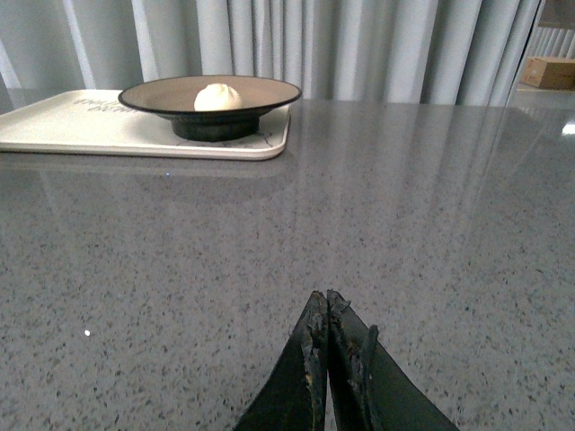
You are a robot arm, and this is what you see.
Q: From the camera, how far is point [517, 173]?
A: From the viewpoint of this photo, point [517, 173] is 37.5 centimeters away.
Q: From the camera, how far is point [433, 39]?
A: From the viewpoint of this photo, point [433, 39] is 62.0 centimeters away.
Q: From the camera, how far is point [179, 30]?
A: From the viewpoint of this photo, point [179, 30] is 63.2 centimeters away.
